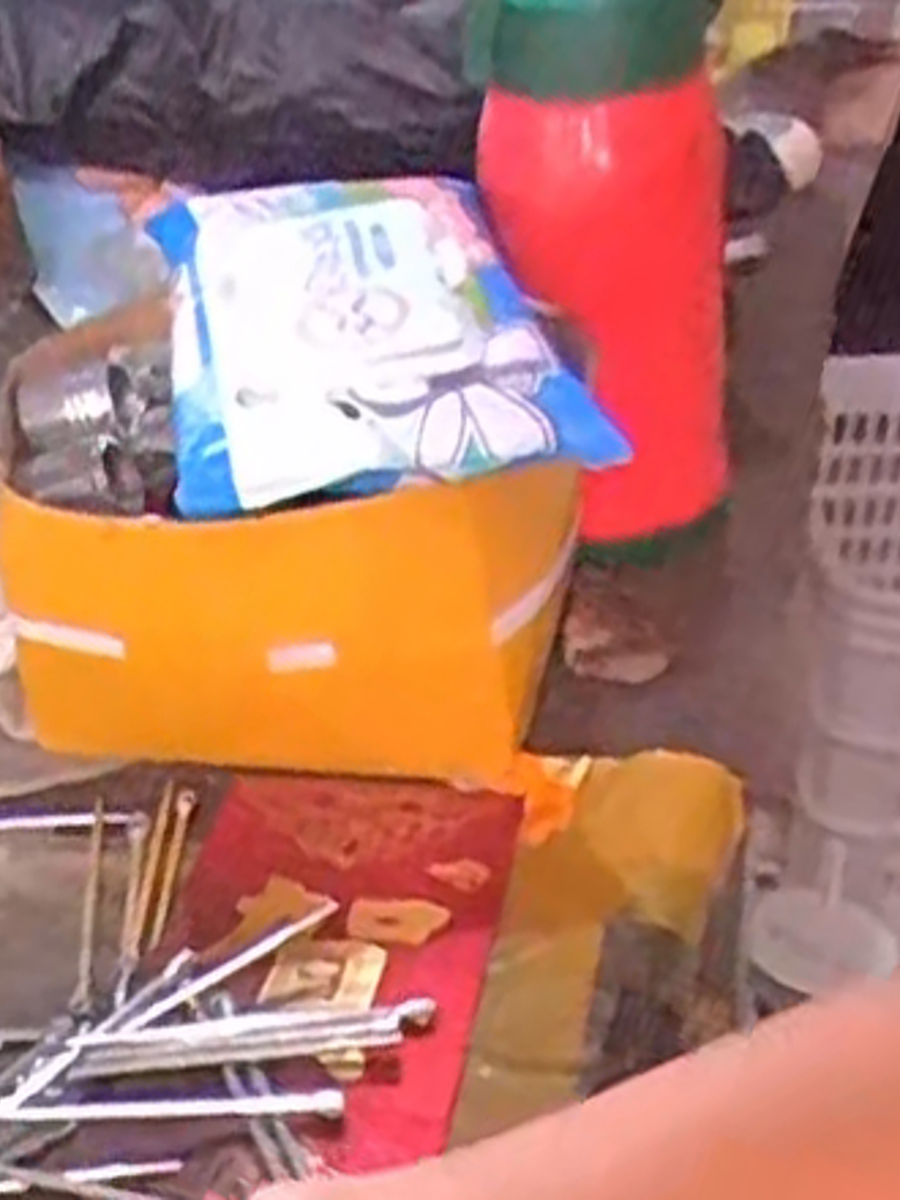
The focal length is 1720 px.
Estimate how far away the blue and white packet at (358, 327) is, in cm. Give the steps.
Endpoints: (174, 443), (629, 443)
Physical size: about 13.0 cm
Size in the image = 629 - 174 = 455 px
Depth = focal length * physical size / size in the image = 1720 * 13.0 / 455 = 49.1 cm
